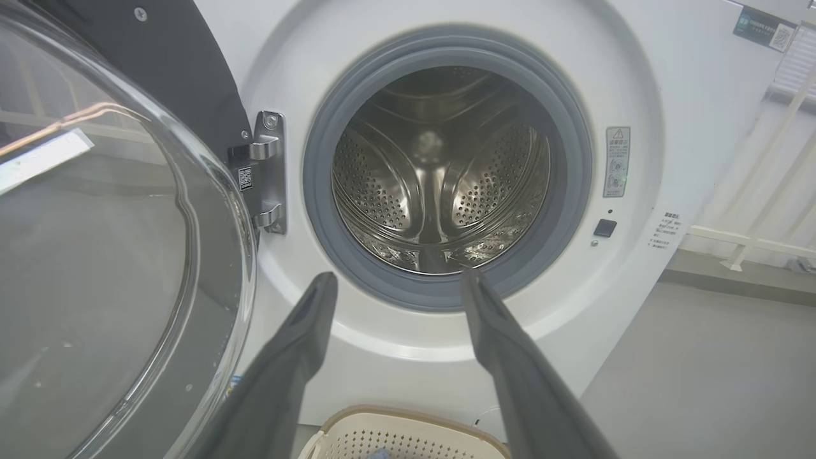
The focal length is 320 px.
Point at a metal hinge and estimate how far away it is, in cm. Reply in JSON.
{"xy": [256, 160], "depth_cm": 30.4}
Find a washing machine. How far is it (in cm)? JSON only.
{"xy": [588, 94], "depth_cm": 30.7}
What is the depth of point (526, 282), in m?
0.42
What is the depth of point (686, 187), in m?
0.33
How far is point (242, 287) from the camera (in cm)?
22.5
